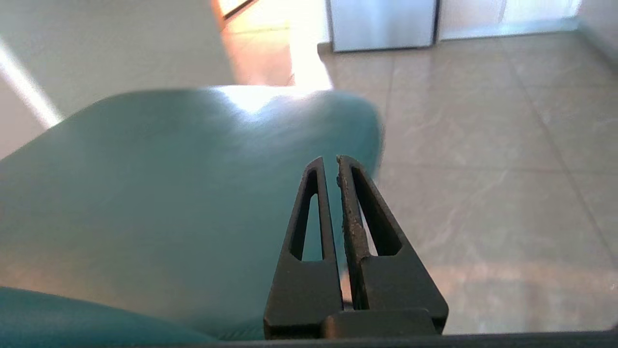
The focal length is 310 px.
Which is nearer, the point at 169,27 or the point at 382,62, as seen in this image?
the point at 169,27

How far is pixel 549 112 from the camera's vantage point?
1.219 metres

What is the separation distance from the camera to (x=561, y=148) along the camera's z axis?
106.8 centimetres

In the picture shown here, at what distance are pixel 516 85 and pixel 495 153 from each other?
1.744 feet

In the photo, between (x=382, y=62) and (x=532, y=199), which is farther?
(x=382, y=62)

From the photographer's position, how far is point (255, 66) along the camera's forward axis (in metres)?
2.030

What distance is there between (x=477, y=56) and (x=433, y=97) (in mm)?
495

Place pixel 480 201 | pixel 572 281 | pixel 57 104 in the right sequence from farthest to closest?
pixel 480 201, pixel 572 281, pixel 57 104

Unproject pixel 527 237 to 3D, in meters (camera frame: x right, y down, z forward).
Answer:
(0.595, 0.165, 0.839)

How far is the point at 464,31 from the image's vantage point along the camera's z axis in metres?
1.834

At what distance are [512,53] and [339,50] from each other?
979 mm

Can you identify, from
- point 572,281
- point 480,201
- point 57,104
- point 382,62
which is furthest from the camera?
point 382,62

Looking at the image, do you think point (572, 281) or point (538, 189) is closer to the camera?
point (572, 281)

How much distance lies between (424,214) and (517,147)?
1.574 feet

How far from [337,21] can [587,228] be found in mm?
1620

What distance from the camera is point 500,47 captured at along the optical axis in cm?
170.5

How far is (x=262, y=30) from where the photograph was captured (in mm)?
2595

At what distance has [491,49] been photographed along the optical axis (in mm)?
1702

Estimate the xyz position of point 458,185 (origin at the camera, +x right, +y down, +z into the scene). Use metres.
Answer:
(0.488, 0.029, 1.015)

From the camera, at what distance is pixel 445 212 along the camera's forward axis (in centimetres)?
94.0

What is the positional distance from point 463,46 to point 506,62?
0.963 ft

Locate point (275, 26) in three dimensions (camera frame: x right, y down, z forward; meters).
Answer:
(-0.288, -1.253, 2.582)

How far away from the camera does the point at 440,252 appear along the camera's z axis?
0.845m
